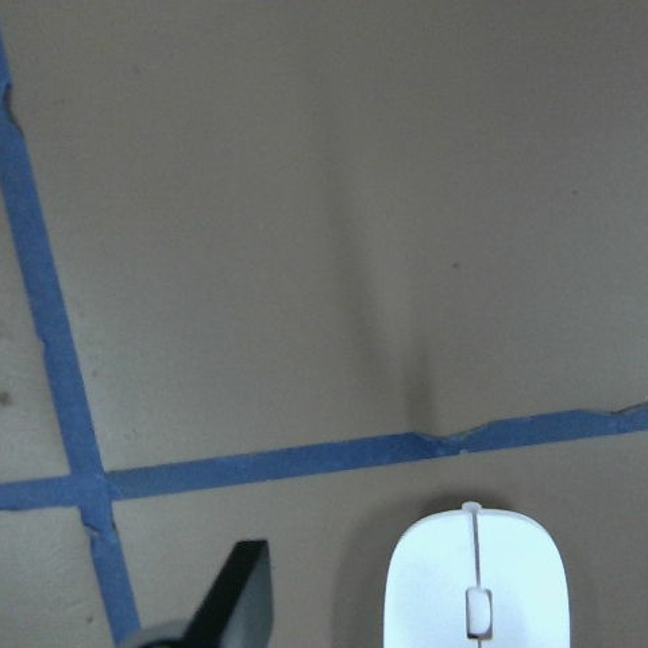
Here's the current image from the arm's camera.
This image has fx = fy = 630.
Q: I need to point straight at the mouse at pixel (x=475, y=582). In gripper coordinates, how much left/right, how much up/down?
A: 0.8 centimeters right, 2.2 centimeters down
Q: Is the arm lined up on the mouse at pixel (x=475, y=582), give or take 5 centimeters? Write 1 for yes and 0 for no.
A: 1
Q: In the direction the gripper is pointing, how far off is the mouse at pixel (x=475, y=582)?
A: 2.4 centimeters
